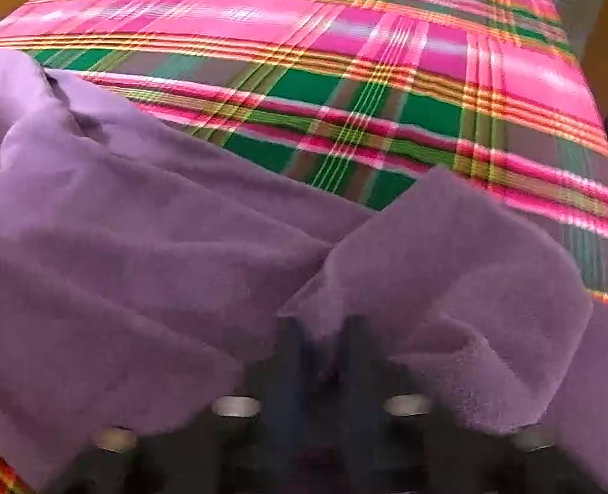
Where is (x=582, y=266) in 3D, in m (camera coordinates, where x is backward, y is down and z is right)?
(-0.152, 0.011, 0.129)

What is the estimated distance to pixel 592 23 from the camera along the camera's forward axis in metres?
1.145

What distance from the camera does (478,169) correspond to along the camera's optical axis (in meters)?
0.187

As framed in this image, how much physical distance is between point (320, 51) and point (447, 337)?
227 mm

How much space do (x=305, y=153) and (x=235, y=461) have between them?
0.508 feet

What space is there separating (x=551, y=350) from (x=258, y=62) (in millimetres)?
244

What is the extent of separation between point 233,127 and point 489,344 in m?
0.168

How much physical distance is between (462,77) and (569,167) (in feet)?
0.329

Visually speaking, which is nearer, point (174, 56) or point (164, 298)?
point (164, 298)

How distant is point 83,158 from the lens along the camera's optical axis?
0.552 feet

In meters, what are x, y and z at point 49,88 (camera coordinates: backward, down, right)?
(-0.217, -0.105, -0.177)

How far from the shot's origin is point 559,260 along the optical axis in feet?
0.404

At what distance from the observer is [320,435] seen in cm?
10.8

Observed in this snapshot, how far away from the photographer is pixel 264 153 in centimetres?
19.6

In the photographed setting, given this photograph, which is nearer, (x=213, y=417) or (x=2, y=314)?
(x=213, y=417)

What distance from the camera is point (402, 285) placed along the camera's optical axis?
0.430 feet

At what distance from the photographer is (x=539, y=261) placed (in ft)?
0.407

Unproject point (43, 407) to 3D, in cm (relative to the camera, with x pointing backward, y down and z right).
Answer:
(-10.7, 5.6, -9.0)

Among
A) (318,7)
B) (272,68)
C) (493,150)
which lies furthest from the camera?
(318,7)

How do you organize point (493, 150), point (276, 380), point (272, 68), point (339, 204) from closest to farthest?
point (276, 380), point (339, 204), point (493, 150), point (272, 68)

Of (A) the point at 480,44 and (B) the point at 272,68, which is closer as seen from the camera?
(B) the point at 272,68

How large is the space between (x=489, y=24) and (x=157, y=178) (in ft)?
1.101

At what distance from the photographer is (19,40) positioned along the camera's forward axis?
335 millimetres
